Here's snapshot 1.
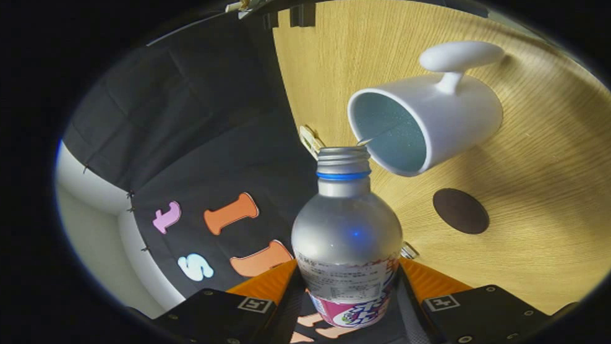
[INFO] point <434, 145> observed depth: 7.4 cm
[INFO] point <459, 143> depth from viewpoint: 7.8 cm
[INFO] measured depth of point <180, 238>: 64.0 cm
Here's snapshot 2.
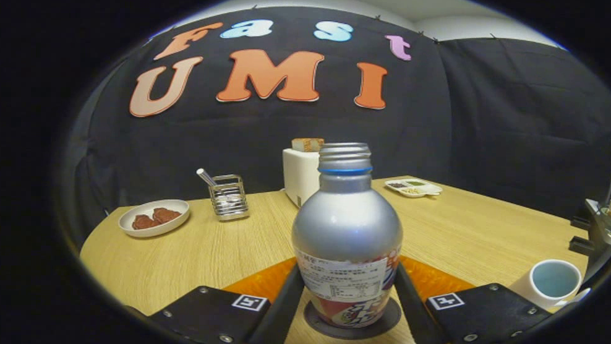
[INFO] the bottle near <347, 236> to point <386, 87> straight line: 65.2 cm
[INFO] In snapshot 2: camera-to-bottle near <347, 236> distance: 8.5 cm
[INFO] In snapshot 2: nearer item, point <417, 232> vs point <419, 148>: point <417, 232>
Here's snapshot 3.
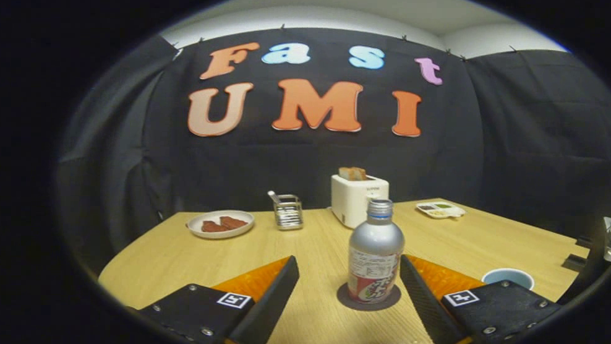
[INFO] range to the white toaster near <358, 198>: 44.5 cm
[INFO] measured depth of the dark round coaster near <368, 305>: 19.4 cm
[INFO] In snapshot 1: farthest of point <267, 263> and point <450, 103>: point <267, 263>
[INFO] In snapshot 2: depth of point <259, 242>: 27.5 cm
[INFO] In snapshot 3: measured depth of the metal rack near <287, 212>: 47.5 cm
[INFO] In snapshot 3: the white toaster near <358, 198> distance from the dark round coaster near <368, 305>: 28.4 cm
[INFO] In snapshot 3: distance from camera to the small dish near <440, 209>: 51.6 cm
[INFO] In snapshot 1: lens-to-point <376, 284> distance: 8.6 cm
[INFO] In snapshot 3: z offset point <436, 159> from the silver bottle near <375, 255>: 49.2 cm
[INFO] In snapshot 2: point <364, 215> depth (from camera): 9.0 cm
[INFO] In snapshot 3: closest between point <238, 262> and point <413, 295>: point <413, 295>
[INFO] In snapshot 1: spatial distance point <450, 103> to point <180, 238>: 85.8 cm
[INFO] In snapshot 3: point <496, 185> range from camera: 57.6 cm
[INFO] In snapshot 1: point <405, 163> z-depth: 10.7 cm
